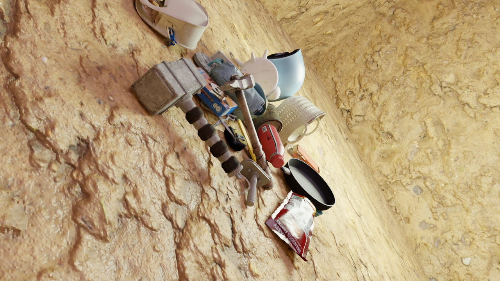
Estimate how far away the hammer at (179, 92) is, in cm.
77.7
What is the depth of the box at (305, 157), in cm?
139.1
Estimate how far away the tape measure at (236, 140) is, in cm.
94.8
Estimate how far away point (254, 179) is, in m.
0.85
